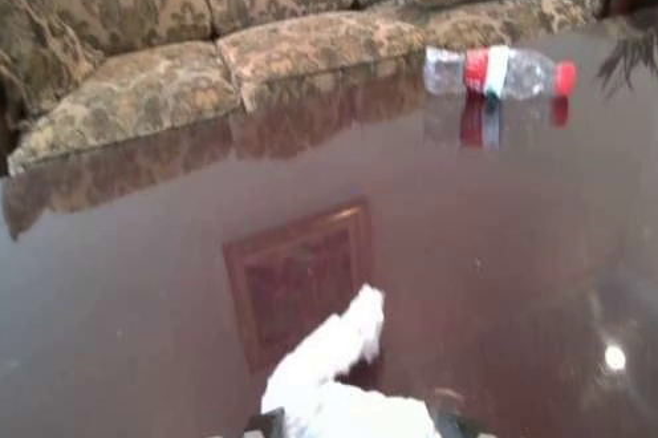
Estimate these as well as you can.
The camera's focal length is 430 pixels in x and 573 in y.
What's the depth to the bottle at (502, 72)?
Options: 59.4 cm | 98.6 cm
59.4 cm
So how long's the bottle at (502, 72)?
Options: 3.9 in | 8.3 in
8.3 in
